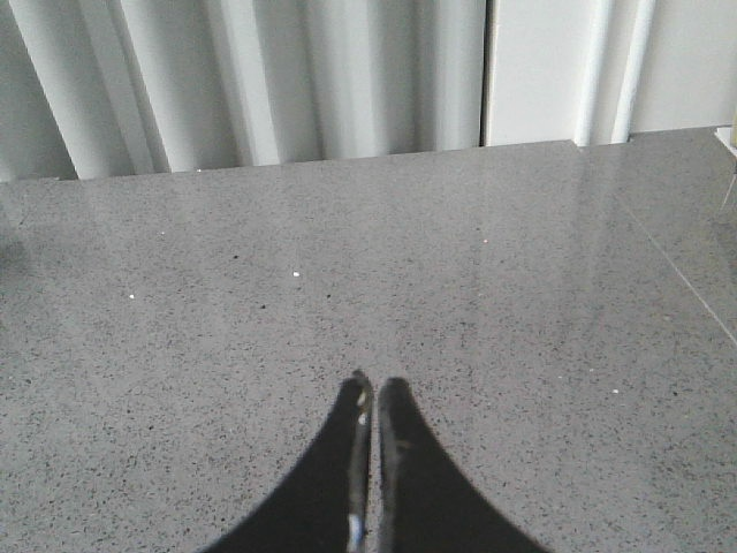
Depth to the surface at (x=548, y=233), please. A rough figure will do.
About 23in.
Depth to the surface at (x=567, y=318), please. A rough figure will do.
About 19in.
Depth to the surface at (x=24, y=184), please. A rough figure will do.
About 30in.
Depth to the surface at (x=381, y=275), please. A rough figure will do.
About 21in.
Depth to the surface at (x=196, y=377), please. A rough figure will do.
About 18in.
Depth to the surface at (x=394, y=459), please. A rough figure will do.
About 3in.
